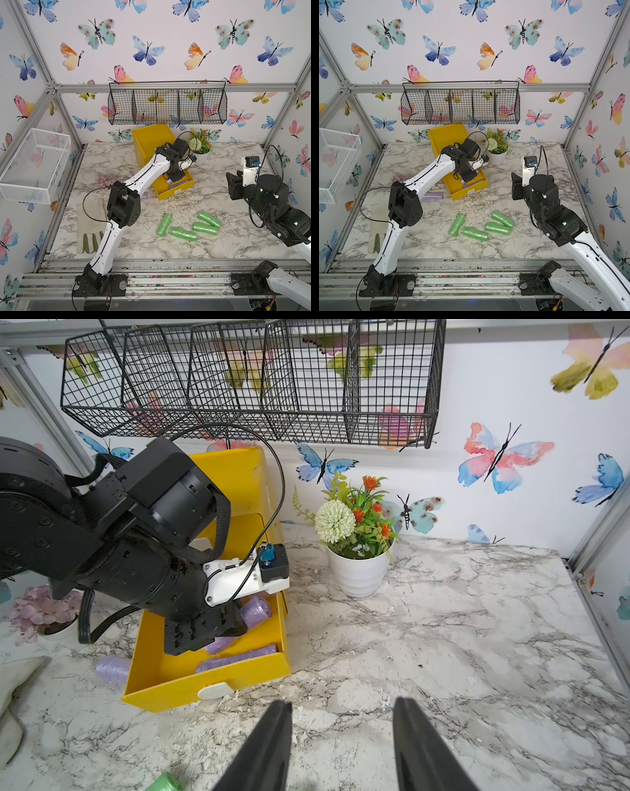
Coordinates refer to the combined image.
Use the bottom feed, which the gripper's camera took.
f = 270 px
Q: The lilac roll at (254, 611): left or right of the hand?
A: left
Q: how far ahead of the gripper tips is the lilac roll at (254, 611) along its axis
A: 20.1 cm
